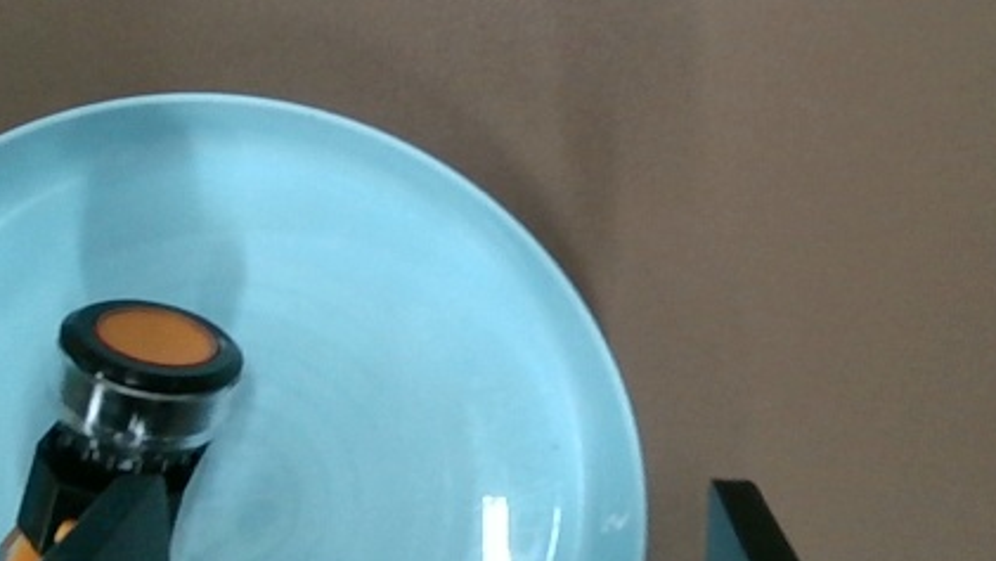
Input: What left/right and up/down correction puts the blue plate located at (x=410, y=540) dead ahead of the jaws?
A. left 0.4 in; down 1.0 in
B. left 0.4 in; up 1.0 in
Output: A
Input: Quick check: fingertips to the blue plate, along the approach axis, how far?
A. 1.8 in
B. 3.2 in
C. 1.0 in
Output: A
